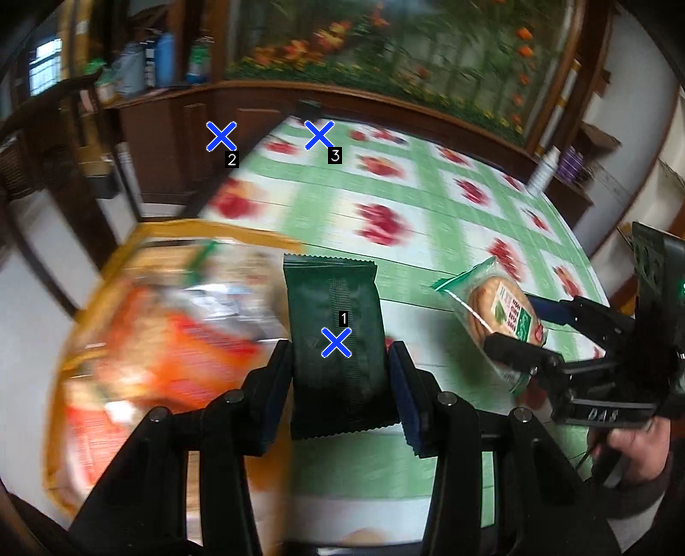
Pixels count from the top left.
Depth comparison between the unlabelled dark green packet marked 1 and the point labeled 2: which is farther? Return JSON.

{"result": "point labeled 2"}

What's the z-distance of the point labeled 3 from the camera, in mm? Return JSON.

{"result_mm": 520}

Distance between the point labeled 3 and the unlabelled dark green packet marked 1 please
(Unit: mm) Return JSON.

{"result_mm": 534}

